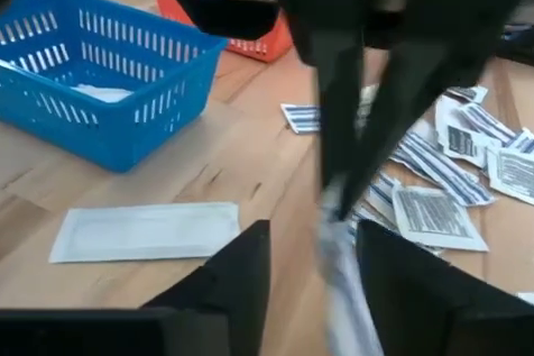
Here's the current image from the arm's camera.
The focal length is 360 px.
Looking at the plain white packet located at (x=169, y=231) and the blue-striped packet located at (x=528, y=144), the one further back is the blue-striped packet.
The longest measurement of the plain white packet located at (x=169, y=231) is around 9.1 centimetres.
